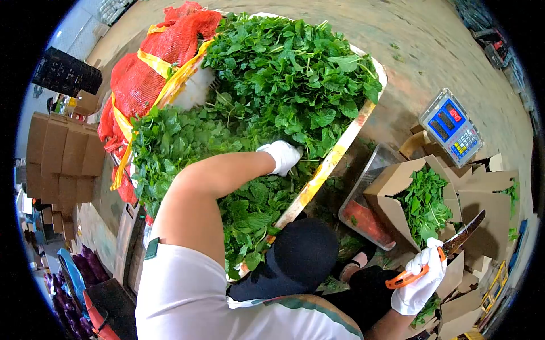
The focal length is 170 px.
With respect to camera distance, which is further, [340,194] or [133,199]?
[340,194]

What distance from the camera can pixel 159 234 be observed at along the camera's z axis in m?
0.137

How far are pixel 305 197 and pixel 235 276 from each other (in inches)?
7.66

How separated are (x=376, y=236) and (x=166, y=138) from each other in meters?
0.717

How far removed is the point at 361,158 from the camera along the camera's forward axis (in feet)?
2.158

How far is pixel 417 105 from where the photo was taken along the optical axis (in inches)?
23.63

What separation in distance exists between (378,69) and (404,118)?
44.4 cm

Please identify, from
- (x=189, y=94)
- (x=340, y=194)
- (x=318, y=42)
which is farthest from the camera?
(x=340, y=194)

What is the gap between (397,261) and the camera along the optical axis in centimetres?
58.5

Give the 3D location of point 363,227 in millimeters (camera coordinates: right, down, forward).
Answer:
(302, 189, 544)

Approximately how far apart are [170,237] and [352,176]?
0.665m

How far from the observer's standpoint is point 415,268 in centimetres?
18.0

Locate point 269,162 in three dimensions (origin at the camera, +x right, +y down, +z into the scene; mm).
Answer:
(-19, -25, 380)

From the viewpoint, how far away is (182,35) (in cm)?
34.2

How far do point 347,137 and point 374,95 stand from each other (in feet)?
0.359

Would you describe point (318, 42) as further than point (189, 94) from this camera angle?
No

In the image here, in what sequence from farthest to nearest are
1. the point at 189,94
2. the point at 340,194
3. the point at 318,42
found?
the point at 340,194
the point at 189,94
the point at 318,42

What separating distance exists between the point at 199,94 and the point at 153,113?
0.174m

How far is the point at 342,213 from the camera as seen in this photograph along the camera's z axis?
0.563 metres

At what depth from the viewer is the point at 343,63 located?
0.854ft

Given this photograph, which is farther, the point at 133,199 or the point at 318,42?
the point at 133,199

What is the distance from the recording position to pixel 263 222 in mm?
312

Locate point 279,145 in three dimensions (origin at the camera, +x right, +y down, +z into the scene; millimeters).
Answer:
(2, -70, 430)
